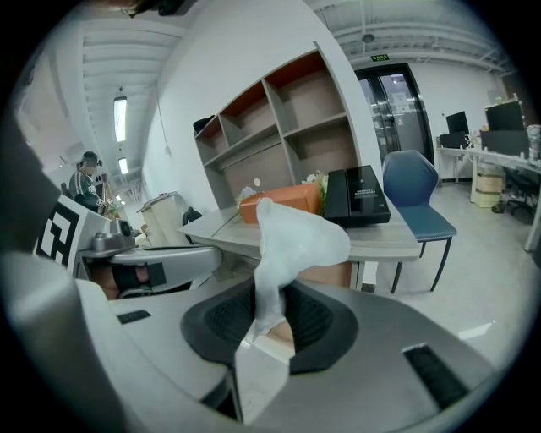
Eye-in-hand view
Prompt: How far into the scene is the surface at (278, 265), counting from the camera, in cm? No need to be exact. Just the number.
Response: 9

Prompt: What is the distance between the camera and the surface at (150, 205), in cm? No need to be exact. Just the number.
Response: 124

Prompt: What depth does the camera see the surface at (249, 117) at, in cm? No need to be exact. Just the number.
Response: 64

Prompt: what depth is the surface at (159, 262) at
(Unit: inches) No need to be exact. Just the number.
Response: 3

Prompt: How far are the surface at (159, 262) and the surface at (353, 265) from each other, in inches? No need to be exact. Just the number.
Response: 12

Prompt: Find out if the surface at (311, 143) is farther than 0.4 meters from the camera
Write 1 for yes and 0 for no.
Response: 1

